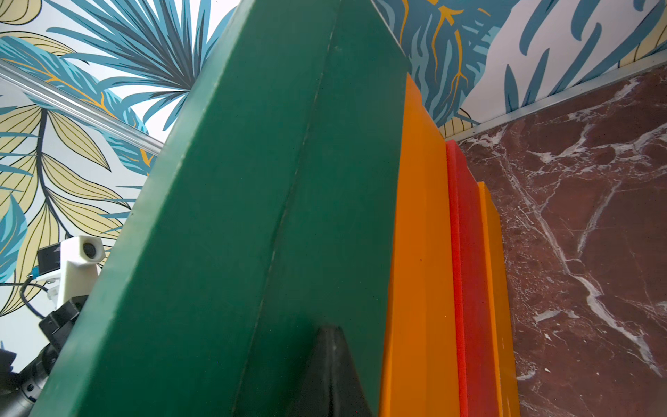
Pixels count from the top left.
(1) how far apart the spot at pixel (x=523, y=45) and the spot at pixel (x=348, y=23)
Options: 43.8 cm | 25.4 cm
Solution: 43.8 cm
(2) Which of the spot at pixel (x=54, y=166) and the spot at pixel (x=348, y=23) is at the front, depth-wise?
Options: the spot at pixel (x=54, y=166) | the spot at pixel (x=348, y=23)
Solution: the spot at pixel (x=348, y=23)
(3) Compute the norm of the vector from the spot at pixel (x=54, y=166) to the spot at pixel (x=570, y=131).
Options: 112.0 cm | 51.2 cm | 23.4 cm | 10.7 cm
Solution: 112.0 cm
(4) Out of the spot at pixel (x=523, y=45) and the spot at pixel (x=395, y=180), which one is the farther away?
Options: the spot at pixel (x=395, y=180) | the spot at pixel (x=523, y=45)
Solution: the spot at pixel (x=523, y=45)
